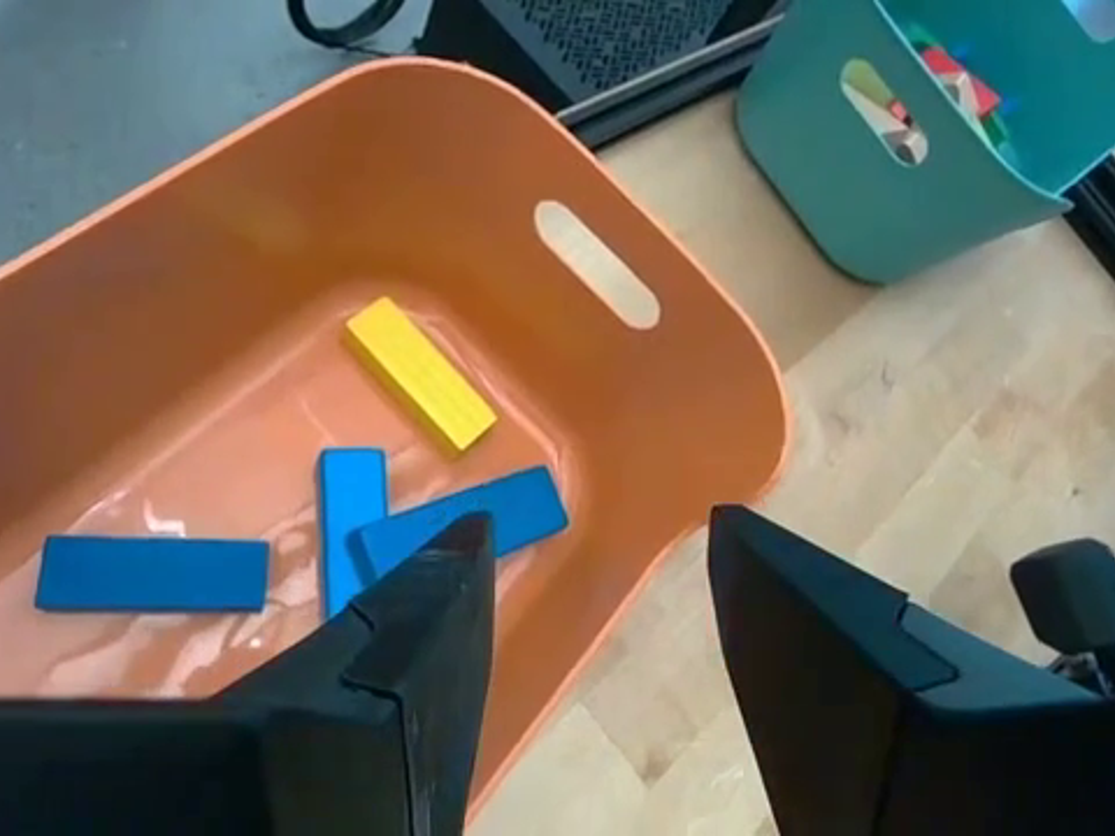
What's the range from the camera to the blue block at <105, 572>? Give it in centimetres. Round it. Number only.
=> 25
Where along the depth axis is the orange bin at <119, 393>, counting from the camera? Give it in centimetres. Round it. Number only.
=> 25
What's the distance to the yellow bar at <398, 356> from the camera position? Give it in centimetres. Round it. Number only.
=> 32
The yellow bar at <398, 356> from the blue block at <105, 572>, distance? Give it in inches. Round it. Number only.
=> 5
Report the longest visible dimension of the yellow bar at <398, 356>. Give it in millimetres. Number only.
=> 72
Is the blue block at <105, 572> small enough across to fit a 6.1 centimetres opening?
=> Yes
